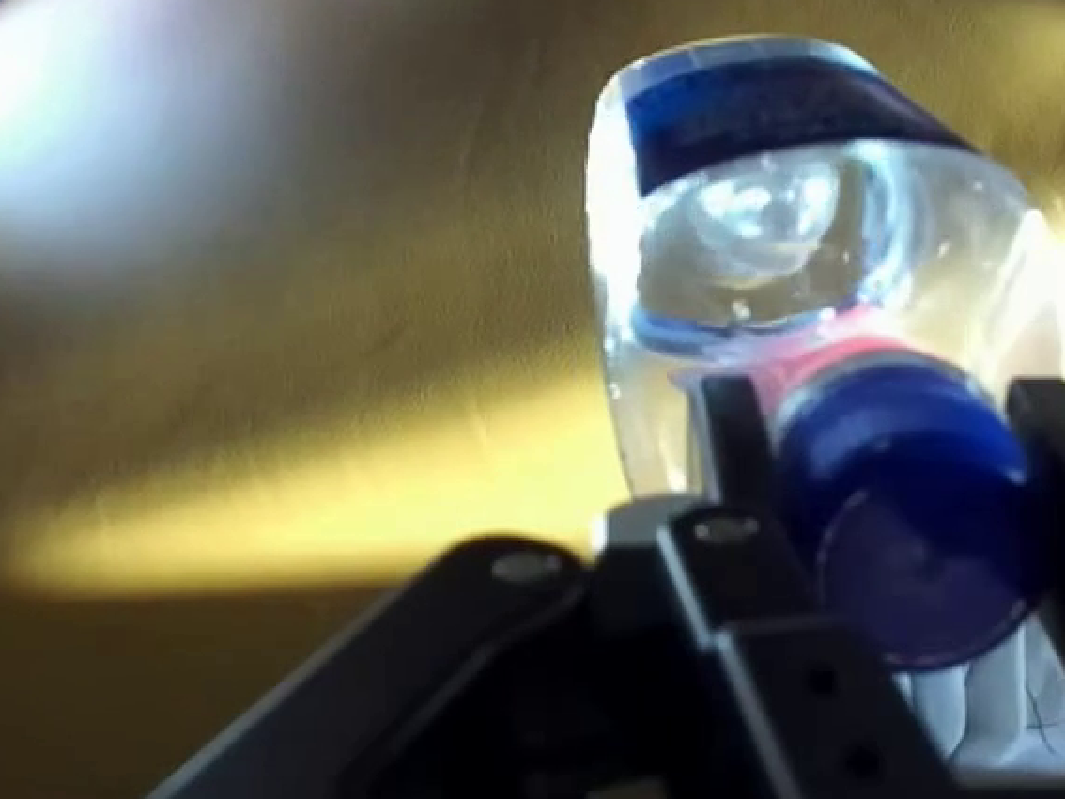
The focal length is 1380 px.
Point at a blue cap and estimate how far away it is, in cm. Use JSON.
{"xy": [900, 450], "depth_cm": 14.6}
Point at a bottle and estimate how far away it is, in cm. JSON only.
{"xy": [816, 243], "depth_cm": 17.9}
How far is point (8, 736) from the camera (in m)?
0.513
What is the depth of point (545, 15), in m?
0.527
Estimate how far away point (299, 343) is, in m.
0.472
